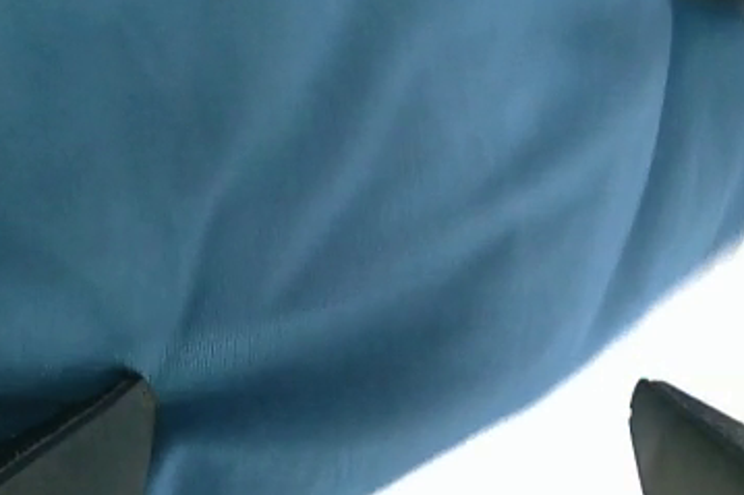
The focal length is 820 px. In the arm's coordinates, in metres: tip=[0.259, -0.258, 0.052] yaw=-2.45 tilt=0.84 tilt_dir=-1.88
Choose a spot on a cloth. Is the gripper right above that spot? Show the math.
Cloth: at (249, 106)
Where the gripper would land: (304, 348)
Gap right in the picture ≈ -0.008 m
Gap up in the picture ≈ 0.050 m
Picture right, in the arm's axes = (cos(yaw), sin(yaw)) = (cos(-2.45), sin(-2.45)) = (-0.770, -0.638)
Picture up, in the arm's axes = (-sin(yaw), cos(yaw)) = (0.638, -0.770)
Move = gap right · picture right + gap up · picture up = -0.008 · (-0.770, -0.638) + 0.050 · (0.638, -0.770) = (0.038, -0.033) m
New position = tip + move = (0.259, -0.258) + (0.038, -0.033) = (0.297, -0.291) m
Length of the move = √(0.038² + (-0.033)²) = 0.050 m
Lined up (within 0.02 m)? 0.050 ≥ 0.02, so no
